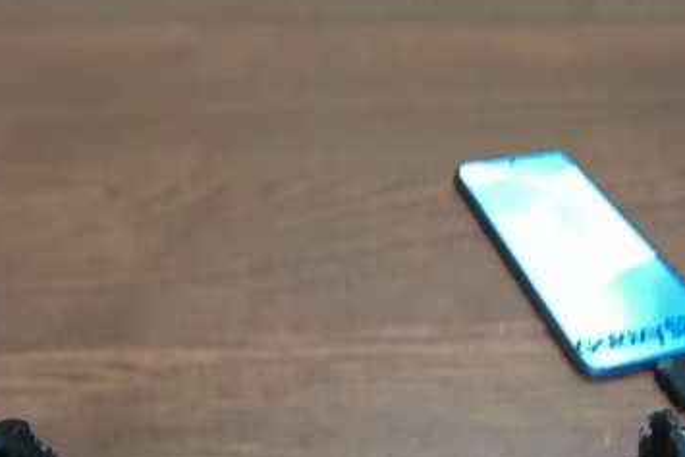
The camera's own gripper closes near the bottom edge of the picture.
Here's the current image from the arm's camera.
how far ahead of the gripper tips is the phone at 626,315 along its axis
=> ~6.7 in
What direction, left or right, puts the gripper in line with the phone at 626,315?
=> Right
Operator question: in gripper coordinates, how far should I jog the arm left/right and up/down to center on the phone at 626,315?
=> 5.1 in to the right, 3.5 in down
